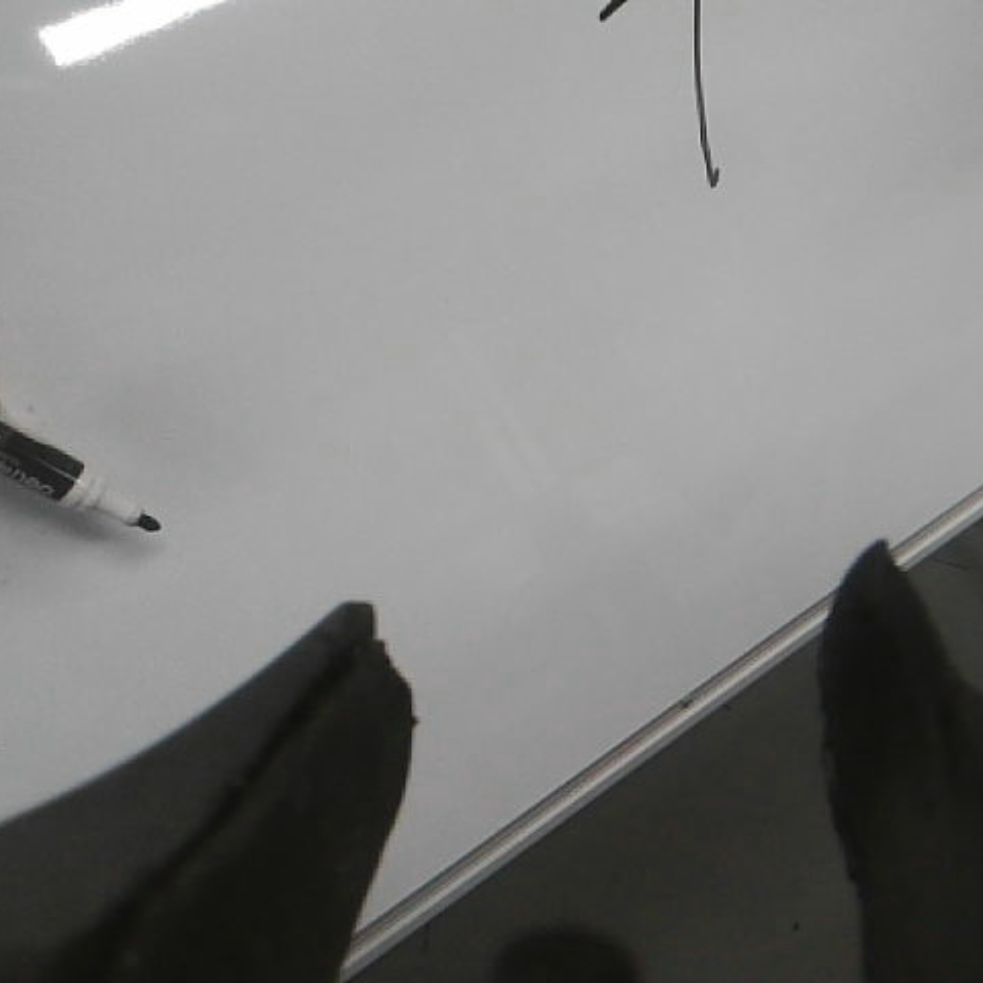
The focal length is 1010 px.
The straight-line distance between the gripper tips and the whiteboard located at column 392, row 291 is 27.4 centimetres.
In the gripper's forward direction, the gap from the tips to the marker measures 18.6 centimetres.
Aligning the TCP with the marker requires a shift to the left.
